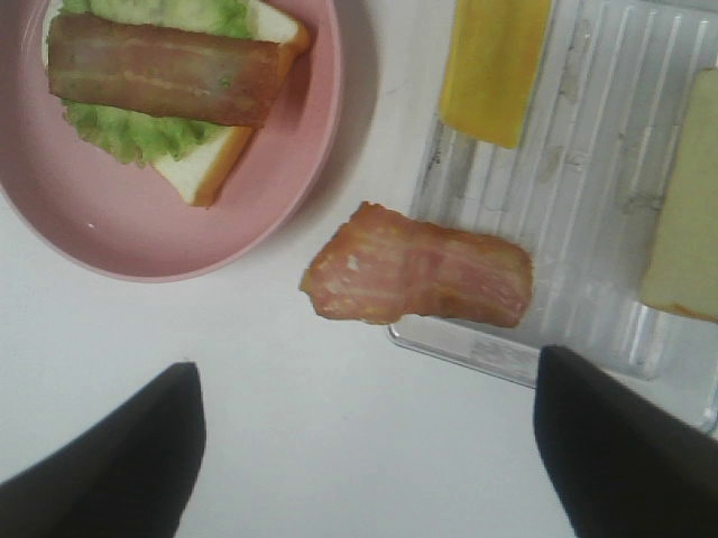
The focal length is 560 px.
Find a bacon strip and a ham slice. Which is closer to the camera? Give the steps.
Bacon strip: at (150, 70), depth ≈ 27.8 cm
Ham slice: at (387, 266), depth ≈ 22.4 cm
Depths: 22.4 < 27.8
Closer: ham slice
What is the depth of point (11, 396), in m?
0.337
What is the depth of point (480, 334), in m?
0.280
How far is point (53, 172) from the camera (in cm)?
31.5
